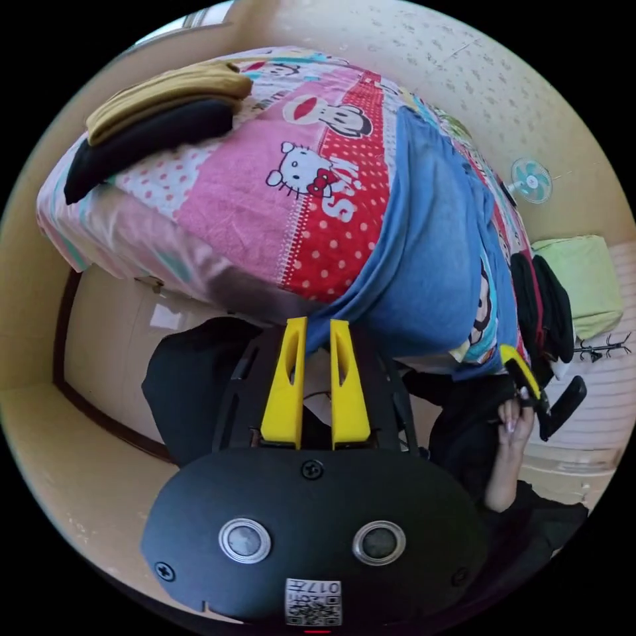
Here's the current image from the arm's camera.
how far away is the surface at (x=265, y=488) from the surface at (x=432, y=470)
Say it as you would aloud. five centimetres
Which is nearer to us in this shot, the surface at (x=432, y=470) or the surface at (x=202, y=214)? the surface at (x=432, y=470)
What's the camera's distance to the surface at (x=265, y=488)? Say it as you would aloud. four centimetres
